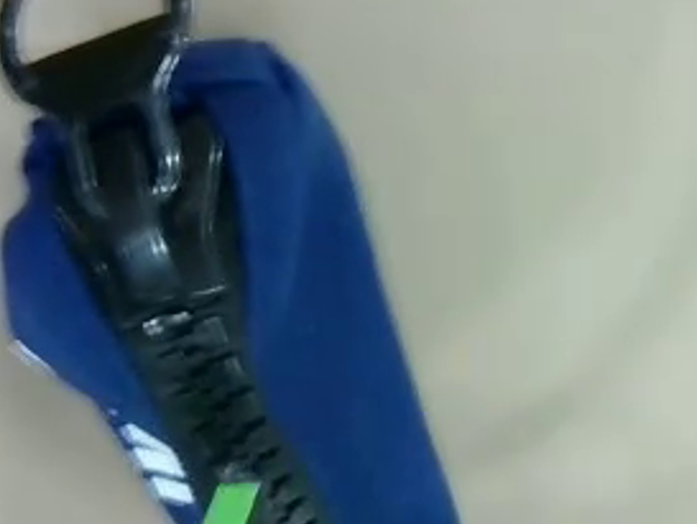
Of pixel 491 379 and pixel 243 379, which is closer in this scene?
pixel 243 379

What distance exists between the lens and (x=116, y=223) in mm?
164

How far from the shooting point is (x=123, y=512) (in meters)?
0.297

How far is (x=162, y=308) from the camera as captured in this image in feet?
0.548

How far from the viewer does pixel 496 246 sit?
0.933 feet

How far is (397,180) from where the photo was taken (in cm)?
26.6

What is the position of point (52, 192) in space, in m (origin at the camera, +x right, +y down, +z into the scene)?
(-0.057, -0.013, 0.170)

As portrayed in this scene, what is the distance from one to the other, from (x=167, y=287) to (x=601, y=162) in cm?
16.2

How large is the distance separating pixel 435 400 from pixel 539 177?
0.083 meters

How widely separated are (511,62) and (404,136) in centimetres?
3.7

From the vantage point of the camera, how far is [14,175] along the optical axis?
9.38 inches

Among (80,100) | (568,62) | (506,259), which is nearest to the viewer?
(80,100)

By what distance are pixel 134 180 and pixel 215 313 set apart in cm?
2.8

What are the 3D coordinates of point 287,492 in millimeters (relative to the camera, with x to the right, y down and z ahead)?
(-13, 47, 186)

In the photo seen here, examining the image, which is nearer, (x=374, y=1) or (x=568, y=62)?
(x=374, y=1)

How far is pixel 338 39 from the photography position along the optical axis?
24.3cm

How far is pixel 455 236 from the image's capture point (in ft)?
0.914
